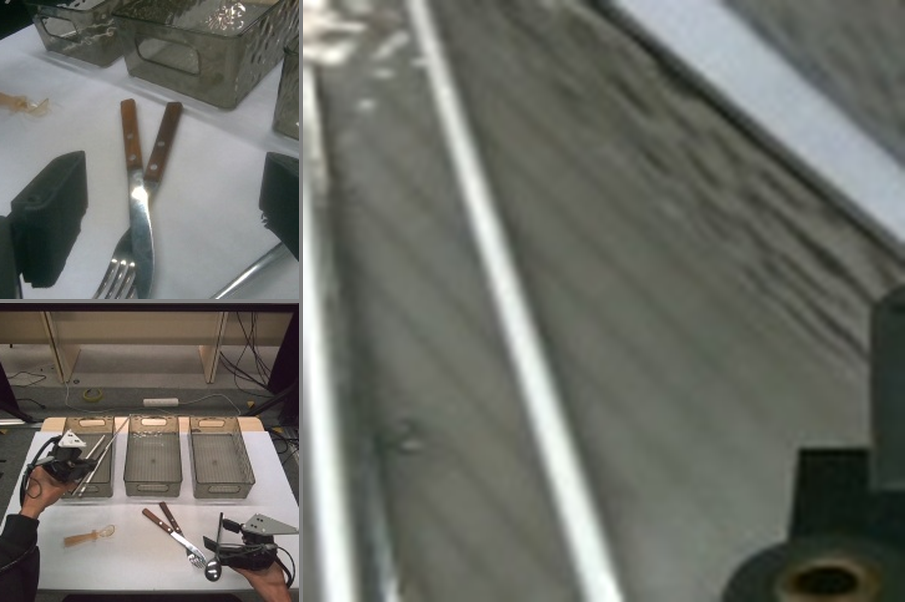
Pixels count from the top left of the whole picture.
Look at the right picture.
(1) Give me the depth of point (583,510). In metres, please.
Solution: 0.262 m
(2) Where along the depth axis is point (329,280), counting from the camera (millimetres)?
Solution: 302 mm
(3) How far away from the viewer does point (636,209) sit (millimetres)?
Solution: 293 mm
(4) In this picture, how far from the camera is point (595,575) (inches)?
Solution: 10.0 in
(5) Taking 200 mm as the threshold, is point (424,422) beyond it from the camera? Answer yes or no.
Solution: yes
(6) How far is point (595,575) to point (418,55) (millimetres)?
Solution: 144 mm
